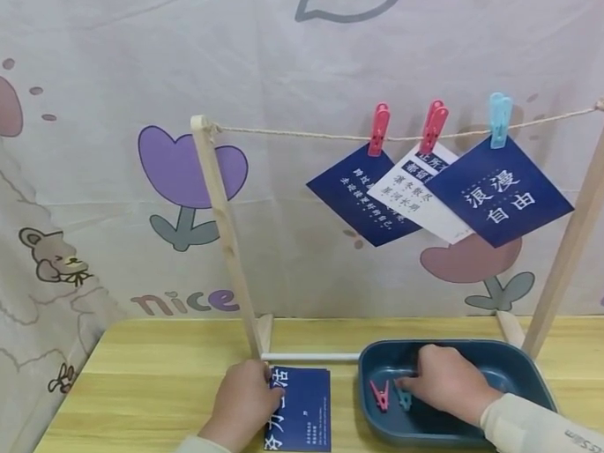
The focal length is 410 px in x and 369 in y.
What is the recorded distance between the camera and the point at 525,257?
2.136 feet

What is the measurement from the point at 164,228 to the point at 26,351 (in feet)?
0.941

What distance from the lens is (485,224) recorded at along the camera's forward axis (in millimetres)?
487

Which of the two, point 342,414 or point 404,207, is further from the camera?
point 342,414

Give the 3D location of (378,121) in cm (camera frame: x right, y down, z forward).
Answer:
(7.6, -11.5, 41.7)

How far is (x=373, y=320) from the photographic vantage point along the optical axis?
2.474ft

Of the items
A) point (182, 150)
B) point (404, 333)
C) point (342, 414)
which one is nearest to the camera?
point (182, 150)

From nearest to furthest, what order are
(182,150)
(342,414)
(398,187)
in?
(398,187), (182,150), (342,414)

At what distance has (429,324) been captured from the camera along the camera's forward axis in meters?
0.714

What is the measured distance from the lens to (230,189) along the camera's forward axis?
558 millimetres

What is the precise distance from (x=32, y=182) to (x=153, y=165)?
6.41 inches

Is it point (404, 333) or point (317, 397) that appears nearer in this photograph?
point (317, 397)

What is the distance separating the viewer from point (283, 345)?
706 mm

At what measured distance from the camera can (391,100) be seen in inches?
18.32

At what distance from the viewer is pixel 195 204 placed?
1.910 feet

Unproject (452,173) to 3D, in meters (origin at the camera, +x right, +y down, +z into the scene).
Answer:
(0.161, -0.063, 0.449)

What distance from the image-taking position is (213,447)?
446 mm

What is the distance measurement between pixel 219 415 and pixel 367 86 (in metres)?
0.471

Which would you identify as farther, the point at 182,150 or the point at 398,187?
the point at 182,150

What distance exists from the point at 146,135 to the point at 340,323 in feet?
1.593

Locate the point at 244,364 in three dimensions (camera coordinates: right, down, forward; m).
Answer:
(-0.083, 0.220, 0.570)

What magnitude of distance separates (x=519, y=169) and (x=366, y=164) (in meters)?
0.156

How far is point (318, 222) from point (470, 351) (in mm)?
322
